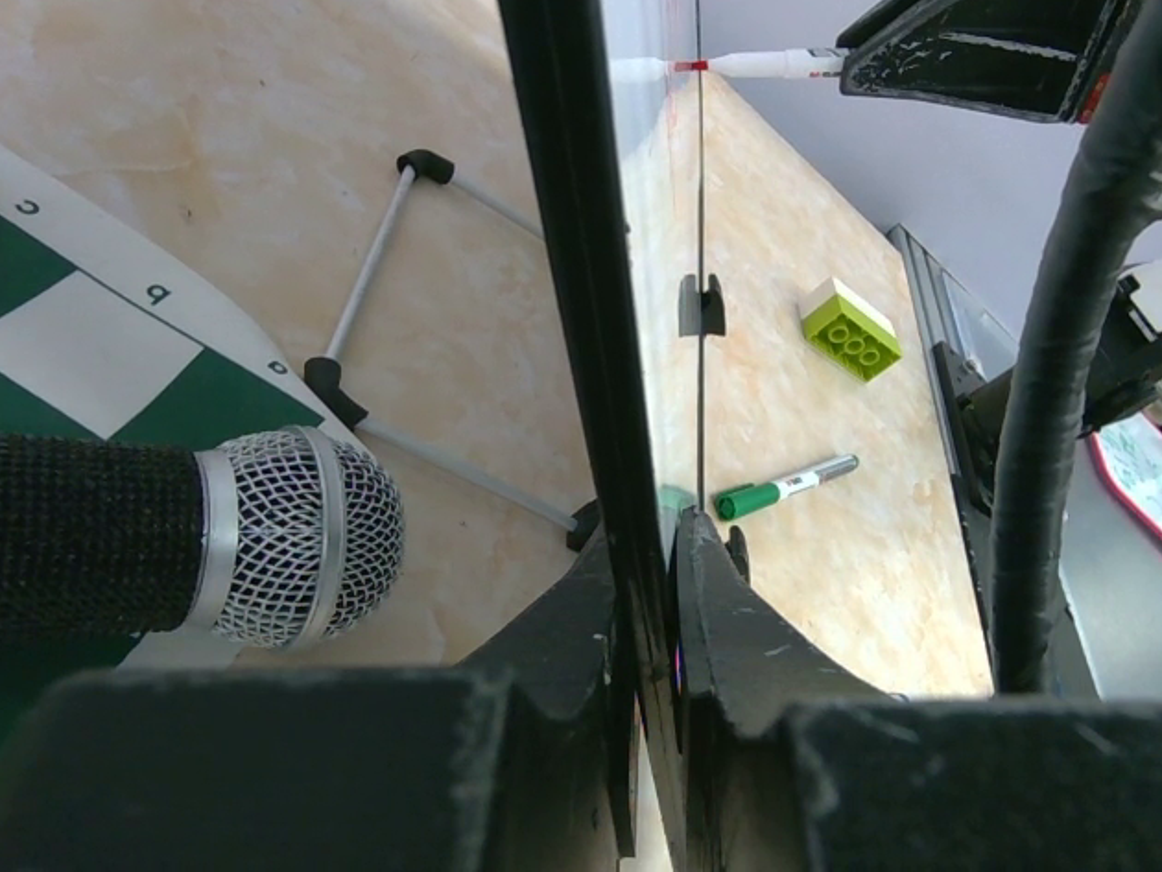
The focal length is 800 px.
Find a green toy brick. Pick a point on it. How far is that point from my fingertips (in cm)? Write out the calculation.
Where the fingertips would meet: at (655, 533), depth ≈ 14.9 cm
Green toy brick: at (851, 332), depth ≈ 53.1 cm
Forward = object depth − fingertip depth = 53.1 − 14.9 = 38.2 cm
Right of the fingertips ≈ 13.1 cm
Down from the fingertips ≈ -8.4 cm
Straight-line distance = √(forward² + right² + down²) = √(38.2² + 13.1² + (-8.4)²) = 41.2 cm
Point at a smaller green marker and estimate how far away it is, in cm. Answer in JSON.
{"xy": [747, 498], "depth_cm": 36.1}
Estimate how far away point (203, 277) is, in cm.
24.0
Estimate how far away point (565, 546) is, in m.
0.28
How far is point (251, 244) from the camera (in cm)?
25.9
